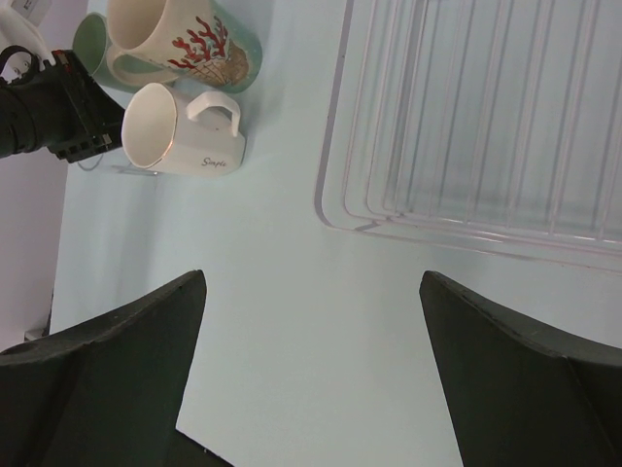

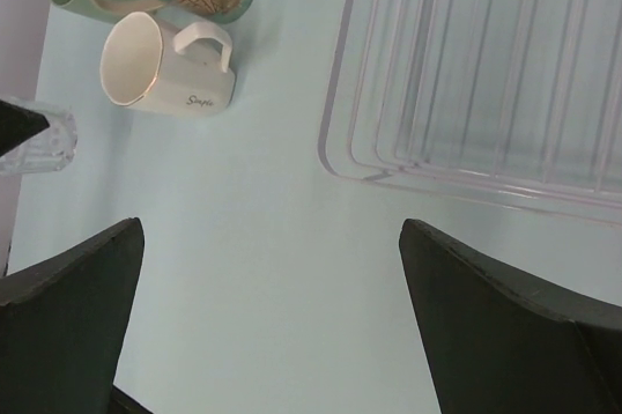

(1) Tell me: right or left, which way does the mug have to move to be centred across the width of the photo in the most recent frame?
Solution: right
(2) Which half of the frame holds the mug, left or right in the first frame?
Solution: left
